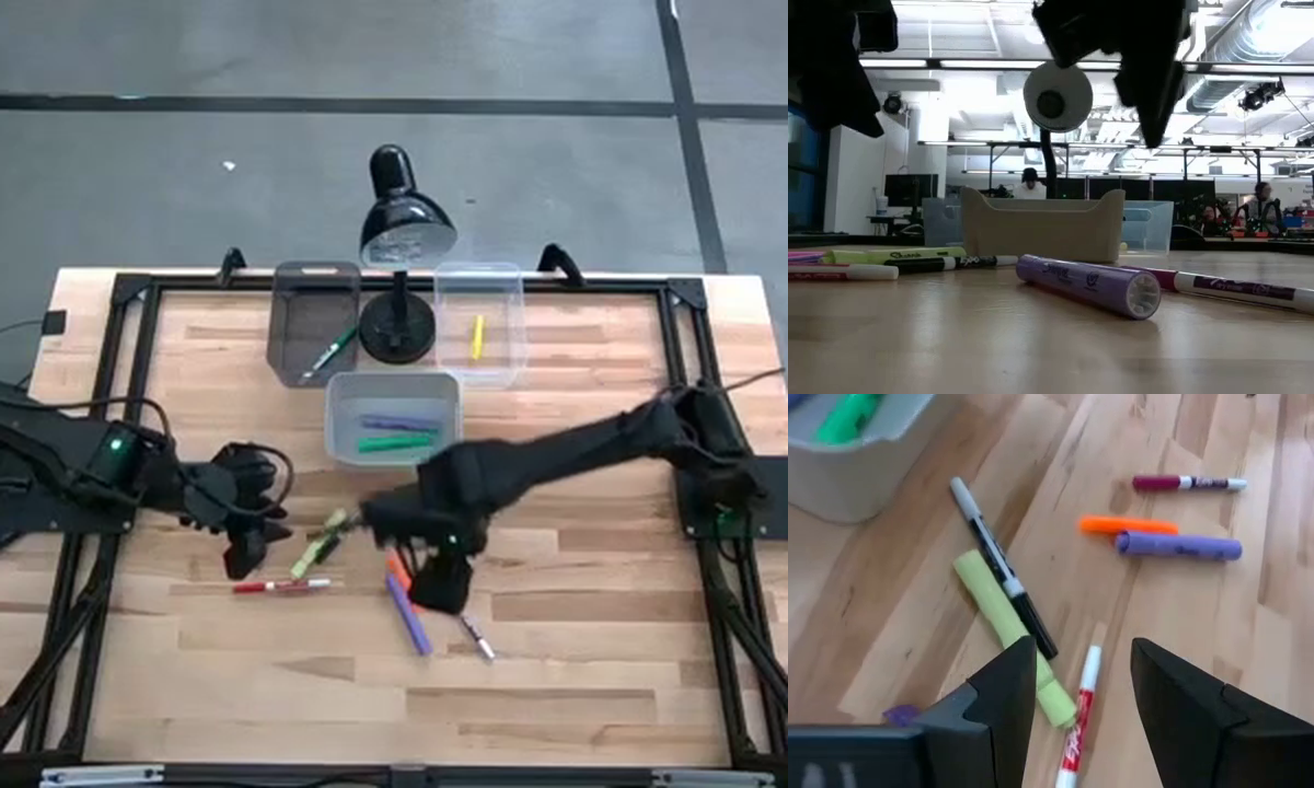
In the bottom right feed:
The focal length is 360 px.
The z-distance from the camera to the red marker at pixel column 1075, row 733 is 21.7cm.
